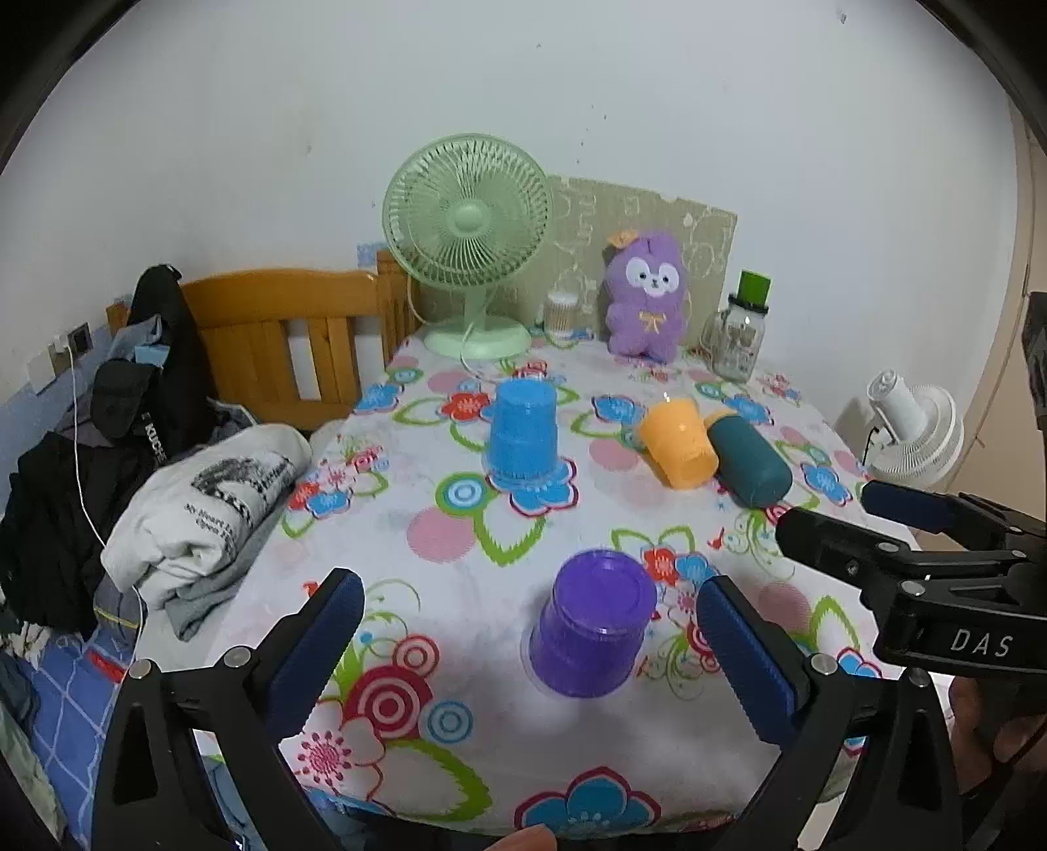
### From the camera's view, which of the two is not the rightmost: the green fan located at (466,208) or the purple plush toy located at (645,273)?
the green fan

### Is the arm less likely to bump nearby things while moving the orange cup located at (674,435) than while moving the purple plush toy located at (645,273)?
yes

### First claim: the purple cup located at (587,636) is closer to the camera than the green fan located at (466,208). Second claim: the green fan located at (466,208) is closer to the camera than the purple cup located at (587,636). Which should be rejected, the first claim or the second claim?
the second claim

### Suppose both were swapped for identical balls at the same spots. Which ball would appear tinier, the purple plush toy located at (645,273) or the blue cup located at (521,444)?
the purple plush toy

### If the image is turned a quarter turn clockwise, does the green fan located at (466,208) end up lower or higher than the purple plush toy located at (645,273)?
higher

